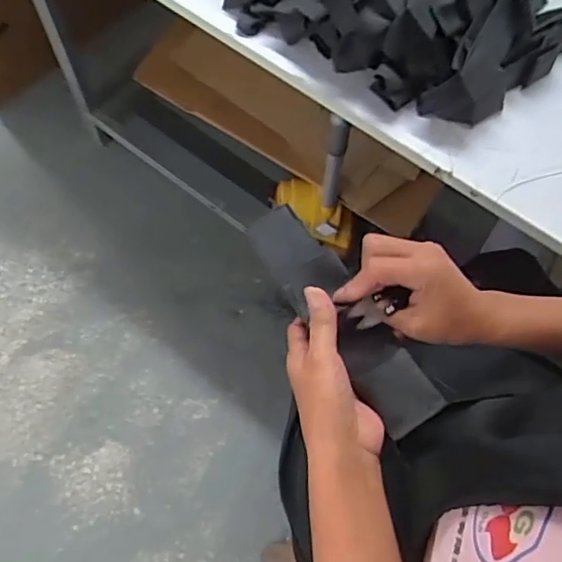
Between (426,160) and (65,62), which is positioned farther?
(65,62)

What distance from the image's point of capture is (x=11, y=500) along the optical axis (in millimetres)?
1202

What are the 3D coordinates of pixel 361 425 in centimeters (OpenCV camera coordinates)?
(5.4, 9.7, 37.9)

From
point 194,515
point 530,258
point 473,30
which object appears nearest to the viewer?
point 473,30

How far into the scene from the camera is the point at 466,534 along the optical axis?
261mm

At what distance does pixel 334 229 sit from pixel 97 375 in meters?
0.65

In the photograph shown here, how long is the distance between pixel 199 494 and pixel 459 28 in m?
1.01

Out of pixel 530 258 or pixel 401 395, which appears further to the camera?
pixel 530 258

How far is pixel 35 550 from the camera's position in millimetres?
1161

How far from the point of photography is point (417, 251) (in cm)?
40.0

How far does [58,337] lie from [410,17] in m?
1.09

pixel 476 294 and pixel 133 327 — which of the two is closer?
pixel 476 294

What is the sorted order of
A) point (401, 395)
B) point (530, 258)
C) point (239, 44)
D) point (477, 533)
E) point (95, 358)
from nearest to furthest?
point (477, 533) < point (401, 395) < point (239, 44) < point (530, 258) < point (95, 358)

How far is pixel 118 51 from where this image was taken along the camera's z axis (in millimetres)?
1369

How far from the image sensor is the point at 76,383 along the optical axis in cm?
129.9

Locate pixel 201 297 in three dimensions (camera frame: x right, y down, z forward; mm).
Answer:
(-199, 43, 1411)

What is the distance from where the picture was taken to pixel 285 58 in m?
0.70

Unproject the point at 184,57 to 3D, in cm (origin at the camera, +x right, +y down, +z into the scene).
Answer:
(-23.0, -53.2, 134.0)

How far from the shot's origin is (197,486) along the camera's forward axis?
47.90 inches

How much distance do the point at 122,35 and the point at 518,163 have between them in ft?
3.35

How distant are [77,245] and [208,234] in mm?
338

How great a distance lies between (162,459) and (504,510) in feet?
3.59

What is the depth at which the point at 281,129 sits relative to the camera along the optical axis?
48.58 inches
